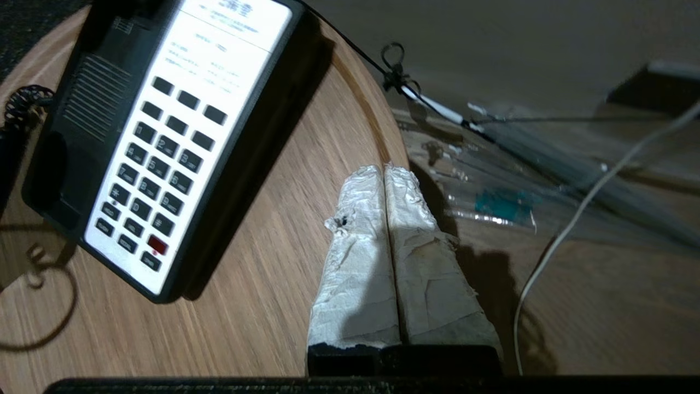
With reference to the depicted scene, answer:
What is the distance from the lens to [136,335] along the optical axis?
10.33 inches

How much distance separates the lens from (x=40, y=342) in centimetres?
27.6

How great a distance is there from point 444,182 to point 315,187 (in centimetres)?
59.6

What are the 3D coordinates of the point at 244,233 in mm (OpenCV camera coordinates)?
(-78, 25, 253)

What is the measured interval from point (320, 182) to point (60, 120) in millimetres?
192

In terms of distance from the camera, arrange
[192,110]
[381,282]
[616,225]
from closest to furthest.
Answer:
1. [381,282]
2. [192,110]
3. [616,225]

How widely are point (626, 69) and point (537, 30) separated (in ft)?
0.375

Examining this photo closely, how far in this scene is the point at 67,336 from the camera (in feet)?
0.894

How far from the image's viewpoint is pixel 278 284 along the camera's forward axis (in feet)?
0.801

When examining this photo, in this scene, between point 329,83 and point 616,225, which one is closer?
point 329,83

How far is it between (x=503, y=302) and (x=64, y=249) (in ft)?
2.511

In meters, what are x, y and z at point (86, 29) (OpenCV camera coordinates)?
(-0.183, -0.116, 0.238)

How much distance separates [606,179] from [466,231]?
281mm

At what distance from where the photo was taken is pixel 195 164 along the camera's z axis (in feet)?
0.727

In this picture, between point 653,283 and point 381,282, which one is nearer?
point 381,282

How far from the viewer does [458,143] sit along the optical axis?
2.456ft

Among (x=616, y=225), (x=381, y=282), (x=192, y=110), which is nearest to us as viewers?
(x=381, y=282)

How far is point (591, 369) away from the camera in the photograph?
0.715m

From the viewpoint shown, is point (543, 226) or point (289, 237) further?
point (543, 226)

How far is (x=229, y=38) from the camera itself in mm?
213

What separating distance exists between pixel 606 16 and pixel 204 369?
1.447ft

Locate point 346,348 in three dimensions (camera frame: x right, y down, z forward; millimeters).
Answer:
(-1, 29, 68)

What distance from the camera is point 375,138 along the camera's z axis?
0.236 metres
